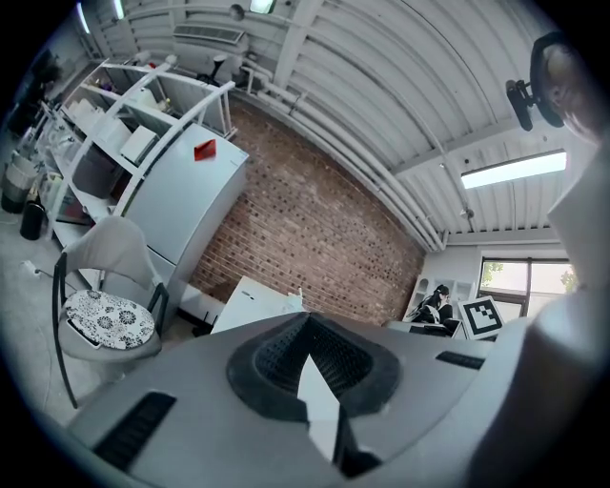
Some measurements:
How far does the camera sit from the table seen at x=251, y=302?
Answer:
Estimated at 76cm.
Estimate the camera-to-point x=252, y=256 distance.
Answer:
Its depth is about 145cm.
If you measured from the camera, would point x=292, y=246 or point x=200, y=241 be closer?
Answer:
That's point x=200, y=241.
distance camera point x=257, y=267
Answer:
About 147cm from the camera.
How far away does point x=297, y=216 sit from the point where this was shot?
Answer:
Point x=297, y=216 sits about 164cm away.
